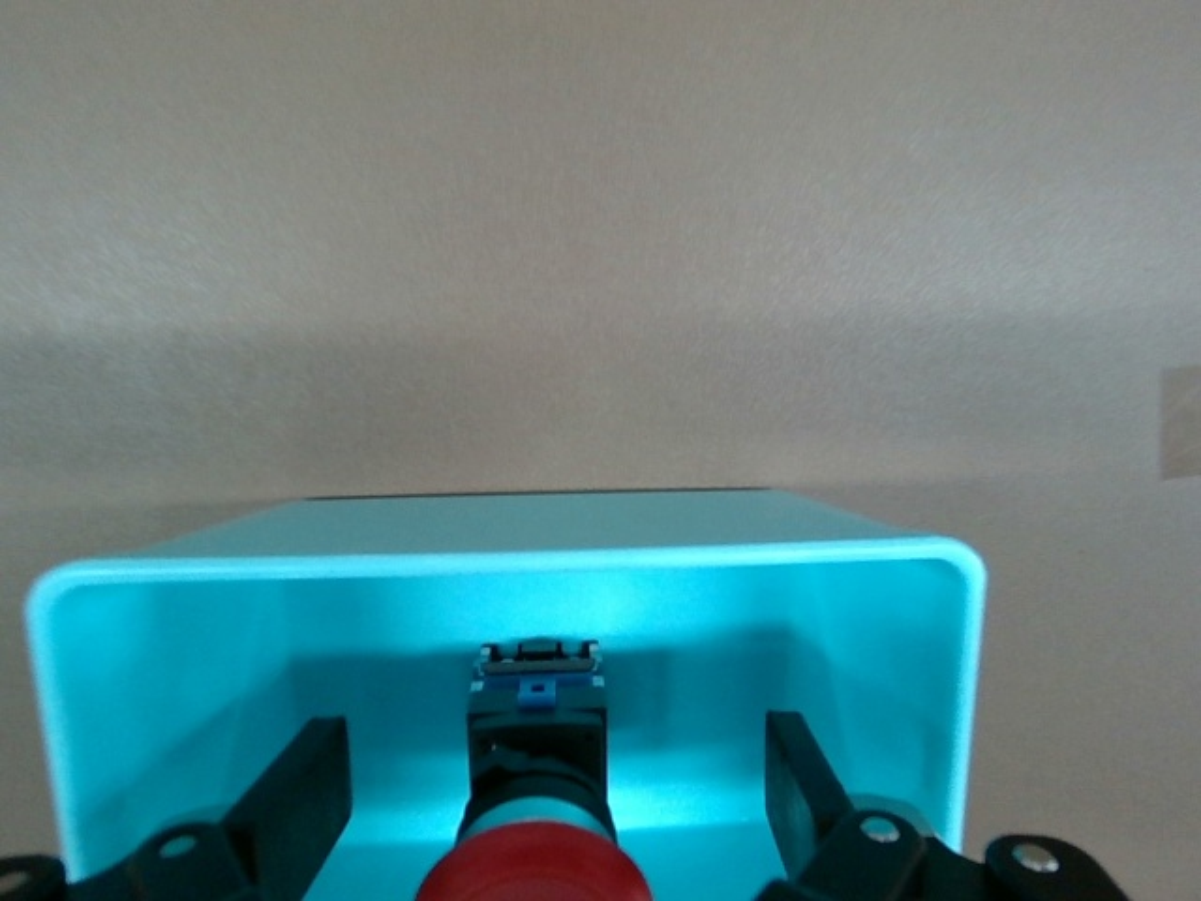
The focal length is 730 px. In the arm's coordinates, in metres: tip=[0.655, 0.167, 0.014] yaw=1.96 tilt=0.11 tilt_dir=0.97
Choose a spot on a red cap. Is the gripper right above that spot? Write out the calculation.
Red cap: pixel (518, 862)
Going straight down, the gripper lands at: (560, 685)
Error right in the picture: about -0.005 m
Error up in the picture: about 0.013 m (as if seen from straight overhead; perspective puts the point's pixel below the landing spot)
Picture right, in the arm's axes = (cos(yaw), sin(yaw)) = (cos(1.96), sin(1.96)) = (-0.379, 0.925)
Picture up, in the arm's axes = (-sin(yaw), cos(yaw)) = (-0.925, -0.379)
Move = error right * picture right + error up * picture up = -0.005 * (-0.379, 0.925) + 0.013 * (-0.925, -0.379) = (-0.010, -0.010) m
Target = tip + move = (0.655, 0.167) + (-0.010, -0.010) = (0.645, 0.157) m
Distance to move = sqrt((-0.010)^2 + (-0.010)^2) = 0.014 m
Lined up (within 0.02 m)? 0.014 < 0.02, so yes
